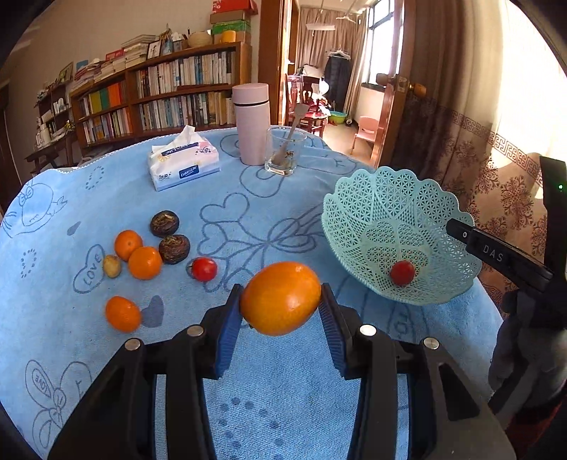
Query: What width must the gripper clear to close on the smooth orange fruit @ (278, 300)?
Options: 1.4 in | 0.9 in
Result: 1.4 in
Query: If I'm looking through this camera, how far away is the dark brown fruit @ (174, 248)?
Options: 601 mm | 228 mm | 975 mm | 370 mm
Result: 228 mm
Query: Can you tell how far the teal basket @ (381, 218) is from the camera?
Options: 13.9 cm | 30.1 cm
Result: 30.1 cm
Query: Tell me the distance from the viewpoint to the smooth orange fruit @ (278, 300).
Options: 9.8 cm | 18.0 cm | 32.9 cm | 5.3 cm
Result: 9.8 cm
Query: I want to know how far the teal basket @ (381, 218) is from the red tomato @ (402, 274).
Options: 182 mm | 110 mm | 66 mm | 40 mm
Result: 110 mm
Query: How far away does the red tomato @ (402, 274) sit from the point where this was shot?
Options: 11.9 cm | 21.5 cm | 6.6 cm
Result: 21.5 cm
